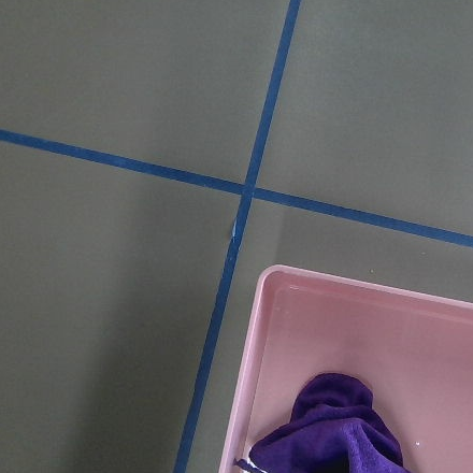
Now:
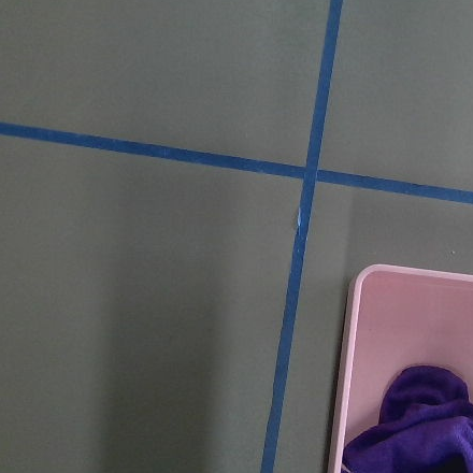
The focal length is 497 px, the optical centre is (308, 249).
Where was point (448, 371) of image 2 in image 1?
[357, 380]
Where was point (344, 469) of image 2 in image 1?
[249, 462]
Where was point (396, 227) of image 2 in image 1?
[321, 244]
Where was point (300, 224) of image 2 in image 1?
[234, 235]
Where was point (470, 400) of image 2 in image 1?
[373, 407]
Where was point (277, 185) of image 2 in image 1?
[217, 198]
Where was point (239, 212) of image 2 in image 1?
[180, 219]
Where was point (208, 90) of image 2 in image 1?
[164, 112]
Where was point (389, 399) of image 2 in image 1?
[300, 401]
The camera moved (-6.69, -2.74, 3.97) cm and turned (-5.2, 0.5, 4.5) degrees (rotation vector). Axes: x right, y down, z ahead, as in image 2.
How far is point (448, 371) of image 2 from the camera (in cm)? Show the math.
Same point in image 1: (357, 380)
Lens distortion: small
With the camera's turn undone = (357, 380) rotated by (5.2, -0.5, -4.5) degrees = (360, 329)
Disparity in x = 360 − 448 = -88 px
Pixels from centre = 360 − 308 = 52 px
Depth = (focal length × move right − pixels from centre × move ahead) / disparity = (497 × (-6.69) − 52 × 3.97) / (-88) = (-3324.93 − 206.44) / (-88) = -3531.37 / (-88) = 40.1 cm
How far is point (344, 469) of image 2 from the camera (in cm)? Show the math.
Same point in image 1: (249, 462)
Lens distortion: small
With the camera's turn undone = (249, 462) rotated by (5.2, -0.5, -4.5) degrees = (261, 415)
Disparity in x = 261 − 344 = -83 px
Pixels from centre = 261 − 308 = -47 px
Depth = (focal length × move right − pixels from centre × move ahead) / disparity = (497 × (-6.69) − (-47) × 3.97) / (-83) = (-3324.93 − (-186.59)) / (-83) = -3138.34 / (-83) = 37.8 cm
